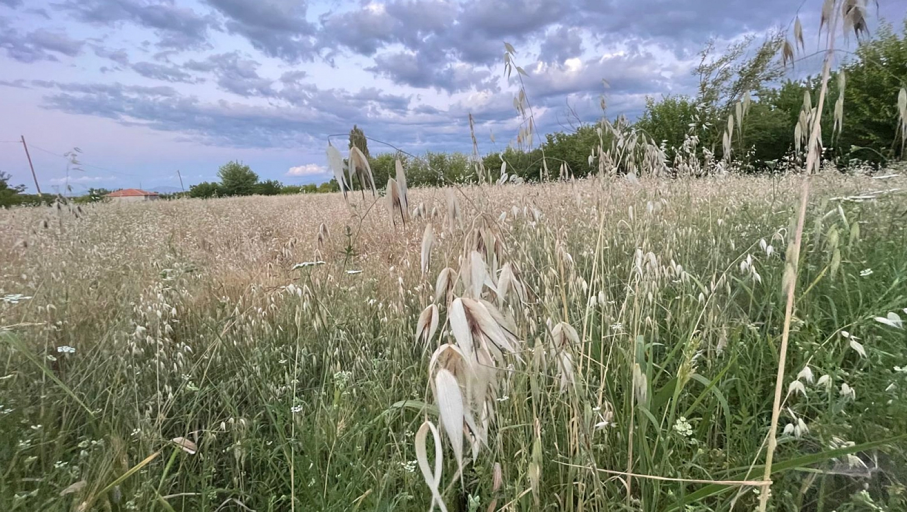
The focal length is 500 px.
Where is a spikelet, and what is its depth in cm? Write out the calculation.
Location: (451, 412)
Endpoints: (442, 368), (461, 477)
Size in pixels = √((461 - 442)² + (477 - 368)²) = 111 px
Physical size ≈ 2.5 cm
Distance = focal length × physical size / size in pixels = 500 × 2.5 / 111 = 11.3 cm
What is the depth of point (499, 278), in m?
0.130
